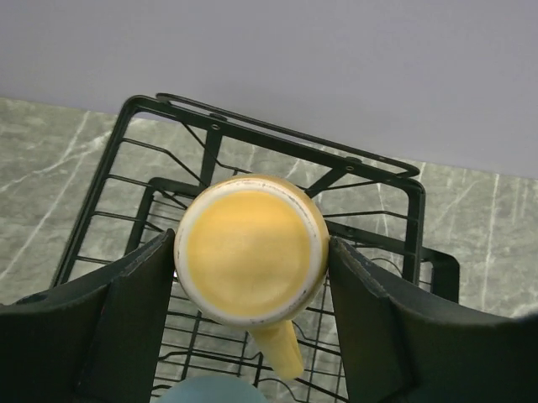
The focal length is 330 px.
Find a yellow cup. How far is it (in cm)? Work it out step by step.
Location: (250, 248)
Opposite edges: (233, 327), (269, 175)
Size in pixels = √((269 - 233)² + (327 - 175)²) = 156 px
Real size ≈ 6.0 cm
Distance from the camera = focal length × real size / size in pixels = 330 × 6.0 / 156 = 12.7 cm
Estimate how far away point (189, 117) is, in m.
0.206
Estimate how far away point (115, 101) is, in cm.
41.4
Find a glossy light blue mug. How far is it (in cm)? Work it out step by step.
Location: (208, 388)
Opposite edges: (169, 389), (256, 389)
Size in pixels = 256 - 169 = 87 px
Real size ≈ 5.2 cm
Distance from the camera = focal length × real size / size in pixels = 330 × 5.2 / 87 = 19.7 cm
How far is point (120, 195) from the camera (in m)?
0.415
